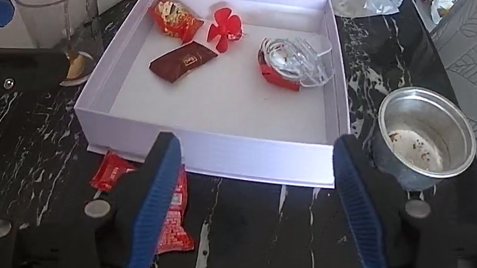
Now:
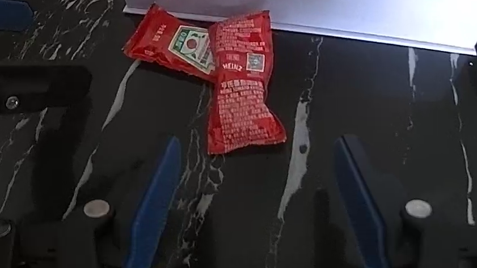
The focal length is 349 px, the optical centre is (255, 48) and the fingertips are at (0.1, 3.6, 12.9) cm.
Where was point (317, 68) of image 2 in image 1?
[216, 201]
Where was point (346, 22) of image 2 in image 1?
[237, 170]
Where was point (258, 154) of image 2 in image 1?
[178, 255]
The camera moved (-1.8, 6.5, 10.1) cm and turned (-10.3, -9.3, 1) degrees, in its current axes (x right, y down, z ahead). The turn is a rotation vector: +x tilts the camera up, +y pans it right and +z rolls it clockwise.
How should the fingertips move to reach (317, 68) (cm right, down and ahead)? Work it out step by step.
Same point in image 1: (216, 201)
Lens distortion: too large to triangulate
Depth: about 18.3 cm
Right of the camera = (x - centre x) * depth / focal length = (317 - 255) * 18.3 / 349 = 3.3 cm
Down from the camera = (y - centre y) * depth / focal length = (68 - 48) * 18.3 / 349 = 1.0 cm
From the fingertips = (right, down, depth) - fingertips = (3.3, 1.0, 18.3) - (0.1, 3.6, 12.9) = (3.2, -2.6, 5.4) cm
Would the fingertips close on that exact spot? no
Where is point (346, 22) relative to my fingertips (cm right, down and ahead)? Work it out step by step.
Same point in image 1: (237, 170)
Lens distortion: too large to triangulate
Depth: about 18.9 cm
Right of the camera = (x - centre x) * depth / focal length = (346 - 255) * 18.9 / 349 = 4.9 cm
Down from the camera = (y - centre y) * depth / focal length = (22 - 48) * 18.9 / 349 = -1.4 cm
From the fingertips = (right, down, depth) - fingertips = (4.9, -1.4, 18.9) - (0.1, 3.6, 12.9) = (4.8, -5.0, 6.0) cm
Would the fingertips close on that exact spot? no
